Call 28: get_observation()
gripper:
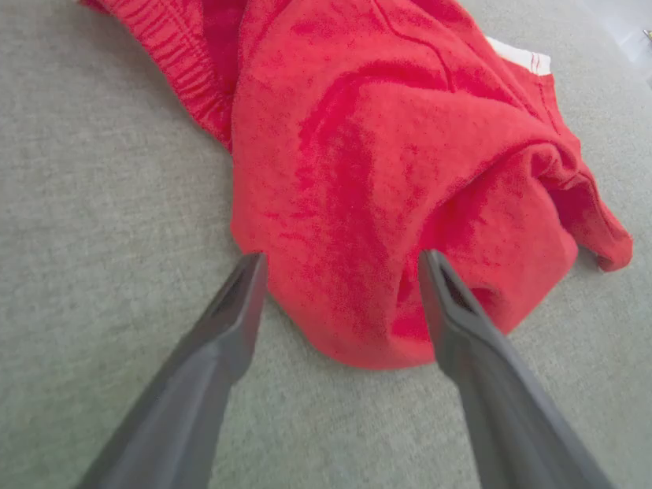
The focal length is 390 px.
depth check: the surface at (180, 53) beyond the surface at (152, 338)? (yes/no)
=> Yes
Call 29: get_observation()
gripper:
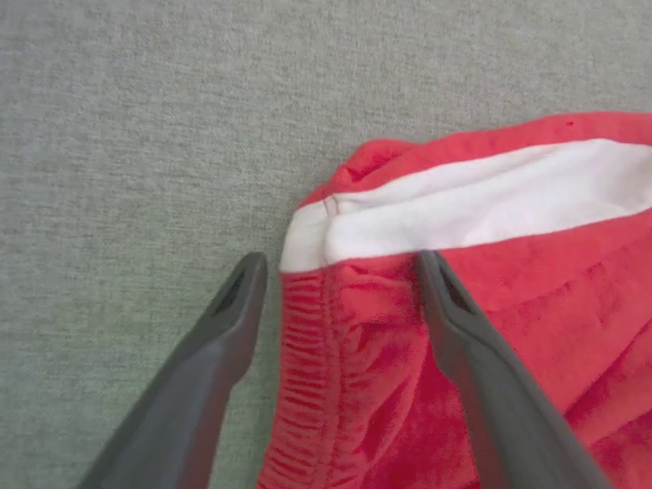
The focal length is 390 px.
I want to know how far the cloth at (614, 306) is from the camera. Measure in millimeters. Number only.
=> 139
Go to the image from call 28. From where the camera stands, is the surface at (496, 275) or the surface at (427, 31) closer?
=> surface at (496, 275)
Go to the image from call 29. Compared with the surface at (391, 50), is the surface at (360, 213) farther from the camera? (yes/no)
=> No
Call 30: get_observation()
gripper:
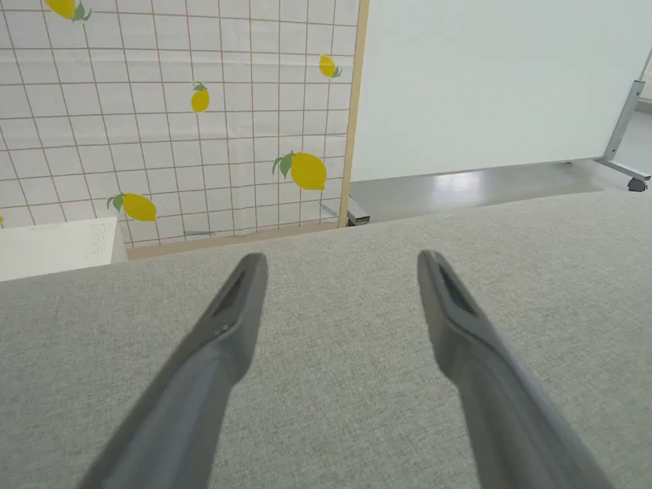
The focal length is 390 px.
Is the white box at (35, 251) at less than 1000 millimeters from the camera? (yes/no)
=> Yes
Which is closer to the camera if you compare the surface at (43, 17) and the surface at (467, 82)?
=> surface at (43, 17)
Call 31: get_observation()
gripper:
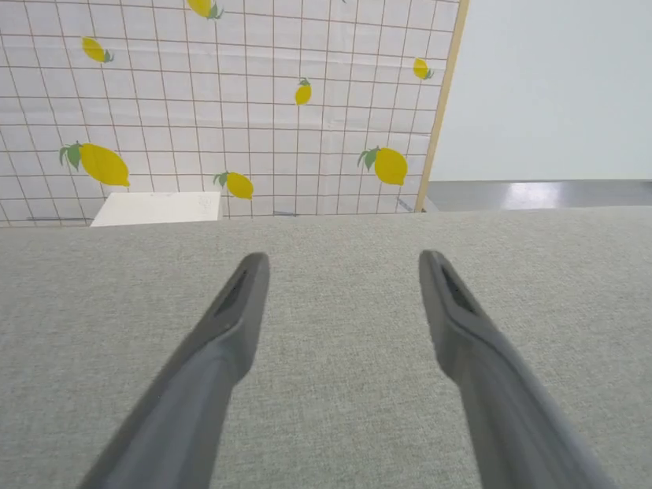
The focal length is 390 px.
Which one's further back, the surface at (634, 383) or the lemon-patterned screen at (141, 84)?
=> lemon-patterned screen at (141, 84)
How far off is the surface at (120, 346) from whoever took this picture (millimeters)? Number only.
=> 199
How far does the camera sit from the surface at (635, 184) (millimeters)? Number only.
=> 1357
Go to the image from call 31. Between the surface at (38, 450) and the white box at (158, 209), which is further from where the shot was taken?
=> white box at (158, 209)
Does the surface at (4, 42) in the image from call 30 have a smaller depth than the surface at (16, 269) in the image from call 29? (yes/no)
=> No
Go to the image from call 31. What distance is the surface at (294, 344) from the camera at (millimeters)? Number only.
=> 209
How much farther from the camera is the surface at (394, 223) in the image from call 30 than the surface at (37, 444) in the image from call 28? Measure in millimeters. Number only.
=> 251
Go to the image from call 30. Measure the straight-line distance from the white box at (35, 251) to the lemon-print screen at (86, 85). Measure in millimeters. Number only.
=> 277
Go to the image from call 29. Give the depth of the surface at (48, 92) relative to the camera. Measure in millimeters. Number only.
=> 109
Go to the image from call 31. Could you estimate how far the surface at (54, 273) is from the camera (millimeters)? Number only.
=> 249
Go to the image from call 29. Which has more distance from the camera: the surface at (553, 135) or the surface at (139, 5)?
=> surface at (553, 135)
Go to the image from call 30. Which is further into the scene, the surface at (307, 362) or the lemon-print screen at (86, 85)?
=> lemon-print screen at (86, 85)
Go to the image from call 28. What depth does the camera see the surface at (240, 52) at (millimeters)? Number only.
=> 140
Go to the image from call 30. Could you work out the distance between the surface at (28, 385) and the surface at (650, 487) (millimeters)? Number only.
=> 273
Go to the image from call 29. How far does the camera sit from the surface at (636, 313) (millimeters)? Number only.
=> 141
